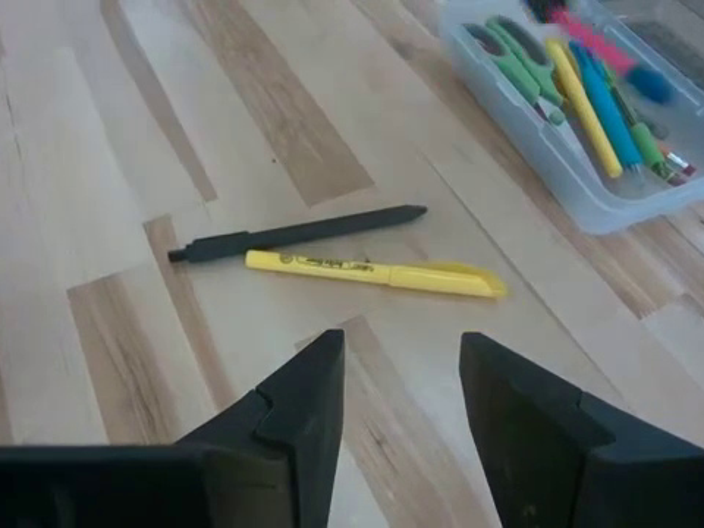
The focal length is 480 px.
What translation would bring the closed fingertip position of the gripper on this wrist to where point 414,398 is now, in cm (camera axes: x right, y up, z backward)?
(1.7, -4.4, -11.5)

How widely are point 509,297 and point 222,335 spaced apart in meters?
0.153

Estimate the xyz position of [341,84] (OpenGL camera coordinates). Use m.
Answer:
(-0.008, 0.130, -0.345)

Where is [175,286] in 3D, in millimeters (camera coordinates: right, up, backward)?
(-89, -11, -241)

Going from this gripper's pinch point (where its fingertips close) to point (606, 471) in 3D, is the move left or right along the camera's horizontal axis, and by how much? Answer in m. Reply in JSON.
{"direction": "right", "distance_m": 0.017}

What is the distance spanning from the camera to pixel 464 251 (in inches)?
10.82

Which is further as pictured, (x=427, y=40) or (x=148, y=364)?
(x=427, y=40)

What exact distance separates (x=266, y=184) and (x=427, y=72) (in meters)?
0.169

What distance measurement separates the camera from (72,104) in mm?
303

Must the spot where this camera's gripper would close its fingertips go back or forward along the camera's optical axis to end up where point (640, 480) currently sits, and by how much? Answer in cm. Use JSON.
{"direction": "back", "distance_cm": 6.1}

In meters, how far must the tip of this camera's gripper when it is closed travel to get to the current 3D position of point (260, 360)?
0.131

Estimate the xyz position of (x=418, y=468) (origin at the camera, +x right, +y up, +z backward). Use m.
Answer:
(0.029, -0.089, -0.206)

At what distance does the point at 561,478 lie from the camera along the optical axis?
63 mm

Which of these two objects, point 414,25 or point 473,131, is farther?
point 414,25

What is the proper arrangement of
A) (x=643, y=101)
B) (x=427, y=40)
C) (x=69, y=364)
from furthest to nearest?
(x=427, y=40) → (x=643, y=101) → (x=69, y=364)

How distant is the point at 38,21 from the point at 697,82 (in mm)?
522

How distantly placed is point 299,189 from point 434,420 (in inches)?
5.94

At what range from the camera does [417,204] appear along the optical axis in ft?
0.951

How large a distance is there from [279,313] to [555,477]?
18.7cm

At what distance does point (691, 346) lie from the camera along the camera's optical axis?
0.256 m

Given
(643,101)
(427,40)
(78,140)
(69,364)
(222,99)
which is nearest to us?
(69,364)

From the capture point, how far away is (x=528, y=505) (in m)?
0.073

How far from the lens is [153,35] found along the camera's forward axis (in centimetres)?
35.2

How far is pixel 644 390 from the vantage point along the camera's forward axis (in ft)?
0.783

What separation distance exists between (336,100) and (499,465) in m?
0.296

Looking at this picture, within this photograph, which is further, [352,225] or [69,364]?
[352,225]

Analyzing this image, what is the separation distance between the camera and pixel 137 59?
1.099 ft
